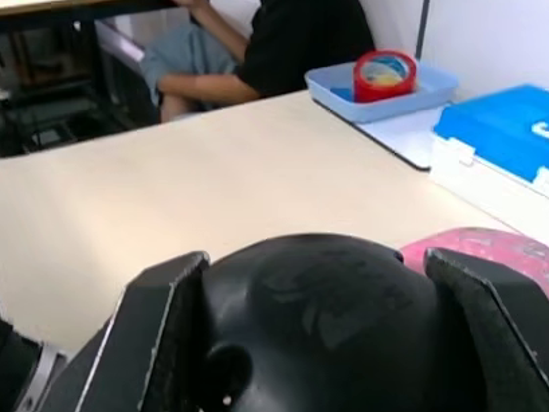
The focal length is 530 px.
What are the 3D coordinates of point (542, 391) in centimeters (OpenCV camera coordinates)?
(3.2, 2.2, 6.1)

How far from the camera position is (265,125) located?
845 mm

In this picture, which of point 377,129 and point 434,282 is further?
point 377,129

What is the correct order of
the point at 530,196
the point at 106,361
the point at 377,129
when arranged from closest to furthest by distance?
the point at 106,361
the point at 530,196
the point at 377,129

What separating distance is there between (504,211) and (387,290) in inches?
22.99

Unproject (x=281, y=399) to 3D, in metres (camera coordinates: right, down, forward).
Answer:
(0.001, 0.025, 0.068)

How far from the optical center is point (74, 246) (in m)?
0.583

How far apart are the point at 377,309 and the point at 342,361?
0.010 metres

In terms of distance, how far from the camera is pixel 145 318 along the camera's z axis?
0.233 feet

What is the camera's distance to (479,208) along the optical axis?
2.098 ft

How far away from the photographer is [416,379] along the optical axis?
2.77 inches

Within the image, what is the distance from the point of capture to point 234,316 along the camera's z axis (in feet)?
0.251

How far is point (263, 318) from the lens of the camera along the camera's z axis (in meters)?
0.075

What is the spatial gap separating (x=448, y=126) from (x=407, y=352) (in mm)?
619

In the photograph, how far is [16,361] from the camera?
30.0 cm

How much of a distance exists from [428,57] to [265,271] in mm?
1058

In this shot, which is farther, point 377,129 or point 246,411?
point 377,129

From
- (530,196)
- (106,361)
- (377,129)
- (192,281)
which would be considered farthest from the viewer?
(377,129)

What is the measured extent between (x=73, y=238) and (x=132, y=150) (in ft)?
0.715

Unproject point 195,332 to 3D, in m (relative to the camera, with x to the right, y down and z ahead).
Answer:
(-0.012, 0.020, 0.081)

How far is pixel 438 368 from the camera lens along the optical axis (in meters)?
0.073

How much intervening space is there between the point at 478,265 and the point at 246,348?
0.131 ft
